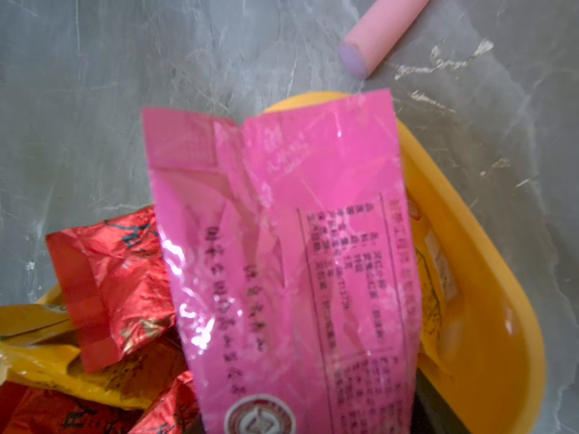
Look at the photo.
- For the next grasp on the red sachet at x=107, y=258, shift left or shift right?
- Left.
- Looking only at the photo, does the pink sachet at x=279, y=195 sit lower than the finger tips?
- No.
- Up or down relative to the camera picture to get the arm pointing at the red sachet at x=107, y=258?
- Up.
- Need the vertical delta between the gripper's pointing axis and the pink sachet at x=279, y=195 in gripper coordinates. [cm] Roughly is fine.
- 7 centimetres up.
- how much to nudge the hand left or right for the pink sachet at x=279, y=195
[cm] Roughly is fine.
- 1 centimetre left.
